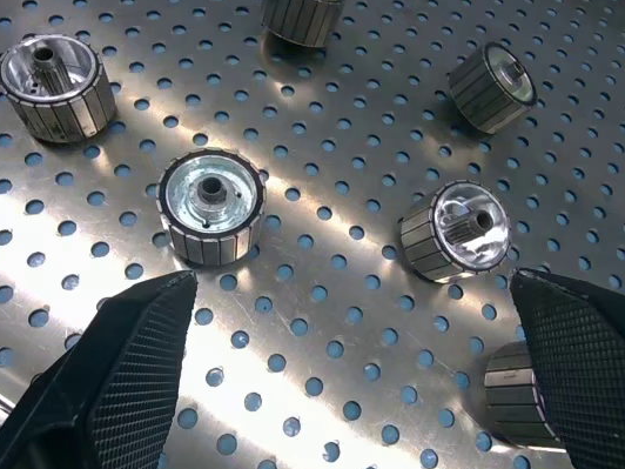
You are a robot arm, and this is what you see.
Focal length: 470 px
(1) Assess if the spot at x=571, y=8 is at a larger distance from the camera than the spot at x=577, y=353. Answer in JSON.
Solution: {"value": true}
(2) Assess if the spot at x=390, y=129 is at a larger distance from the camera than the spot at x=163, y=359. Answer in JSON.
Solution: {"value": true}
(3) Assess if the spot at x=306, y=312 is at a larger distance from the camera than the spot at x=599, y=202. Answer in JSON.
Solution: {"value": false}
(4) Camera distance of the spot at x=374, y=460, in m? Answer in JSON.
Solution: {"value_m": 0.168}
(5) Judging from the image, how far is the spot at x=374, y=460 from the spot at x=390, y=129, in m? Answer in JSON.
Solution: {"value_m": 0.150}
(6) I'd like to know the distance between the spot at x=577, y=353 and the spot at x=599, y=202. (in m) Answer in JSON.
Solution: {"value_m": 0.200}
